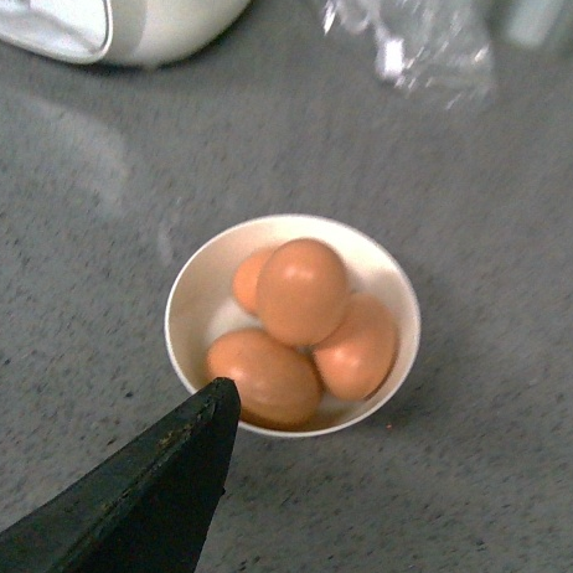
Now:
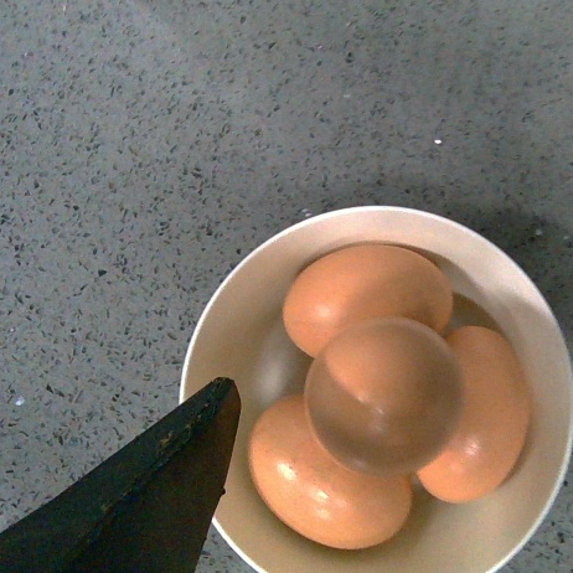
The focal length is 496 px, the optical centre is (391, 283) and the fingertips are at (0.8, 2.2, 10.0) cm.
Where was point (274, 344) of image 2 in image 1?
[225, 305]
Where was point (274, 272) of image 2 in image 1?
[229, 255]
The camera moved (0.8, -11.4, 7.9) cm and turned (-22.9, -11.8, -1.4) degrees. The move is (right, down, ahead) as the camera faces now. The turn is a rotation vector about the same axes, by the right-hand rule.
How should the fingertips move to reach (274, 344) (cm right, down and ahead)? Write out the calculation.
Match in image 1: (225, 305)
Lens distortion: small
Corrected for the turn = (225, 305) rotated by (22.9, 11.8, 1.4) degrees = (329, 99)
Parallax in y = 99 − 344 = -245 px
Pixels from centre = 99 − 283 = -184 px
Depth = (focal length × move down − pixels from centre × move ahead) / parallax = (496 × (-11.4) − (-184) × 7.9) / (-245) = (-5654.4 − (-1453.6)) / (-245) = -4200.8 / (-245) = 17.1 cm
Right of the camera = (x − centre x) × depth / focal length = (274 − 391) × 17.1 / 496 = -4.0 cm
Down from the camera = (y − centre y) × depth / focal length = (344 − 283) × 17.1 / 496 = 2.1 cm
From the fingertips = (right, down, depth) − fingertips = (-4.0, 2.1, 17.1) − (0.8, 2.2, 10.0) = (-4.8, -0.1, 7.1) cm
Between the fingers? no
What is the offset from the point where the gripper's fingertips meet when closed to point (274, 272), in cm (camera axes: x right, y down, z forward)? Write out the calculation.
Match in image 1: (229, 255)
Lens distortion: small
Corrected for the turn = (229, 255) rotated by (22.9, 11.8, 1.4) degrees = (330, 43)
Parallax in y = 43 − 272 = -229 px
Pixels from centre = 43 − 283 = -240 px
Depth = (focal length × move down − pixels from centre × move ahead) / parallax = (496 × (-11.4) − (-240) × 7.9) / (-229) = (-5654.4 − (-1896)) / (-229) = -3758.4 / (-229) = 16.4 cm
Right of the camera = (x − centre x) × depth / focal length = (274 − 391) × 16.4 / 496 = -3.9 cm
Down from the camera = (y − centre y) × depth / focal length = (272 − 283) × 16.4 / 496 = -0.4 cm
From the fingertips = (right, down, depth) − fingertips = (-3.9, -0.4, 16.4) − (0.8, 2.2, 10.0) = (-4.7, -2.6, 6.4) cm
Between the fingers? no
